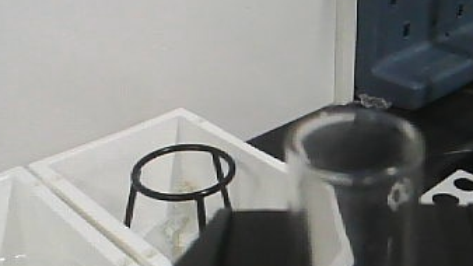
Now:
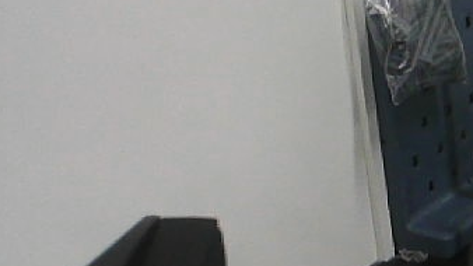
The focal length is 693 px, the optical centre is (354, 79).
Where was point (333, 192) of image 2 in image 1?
[295, 14]
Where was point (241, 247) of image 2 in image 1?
[175, 55]
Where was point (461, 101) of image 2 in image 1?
out of view
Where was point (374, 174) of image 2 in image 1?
[345, 3]
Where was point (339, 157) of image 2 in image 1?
out of view
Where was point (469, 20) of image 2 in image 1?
out of view
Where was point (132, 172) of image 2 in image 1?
out of view
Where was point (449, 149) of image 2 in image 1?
out of view
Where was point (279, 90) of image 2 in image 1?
out of view
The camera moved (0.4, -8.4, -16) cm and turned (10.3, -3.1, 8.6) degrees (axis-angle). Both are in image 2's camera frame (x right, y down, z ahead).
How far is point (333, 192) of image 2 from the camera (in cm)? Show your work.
In image 1: (295, 14)
Lens distortion: small
Without the rotation = (295, 14) rotated by (-10.3, 3.1, -8.6) degrees = (333, 145)
Parallax in y = 145 − 192 = -47 px
Pixels from centre = 145 − 79 = 66 px
Depth = (focal length × move down − pixels from centre × move ahead) / parallax = (693 × (-8.4) − 66 × (-16)) / (-47) = (-5821.2 − (-1056)) / (-47) = -4765.2 / (-47) = 101.4 cm
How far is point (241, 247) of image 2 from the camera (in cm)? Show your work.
In image 1: (175, 55)
Lens distortion: small
Without the rotation = (175, 55) rotated by (-10.3, 3.1, -8.6) degrees = (220, 204)
Parallax in y = 204 − 247 = -43 px
Pixels from centre = 204 − 79 = 125 px
Depth = (focal length × move down − pixels from centre × move ahead) / parallax = (693 × (-8.4) − 125 × (-16)) / (-43) = (-5821.2 − (-2000)) / (-43) = -3821.2 / (-43) = 88.9 cm
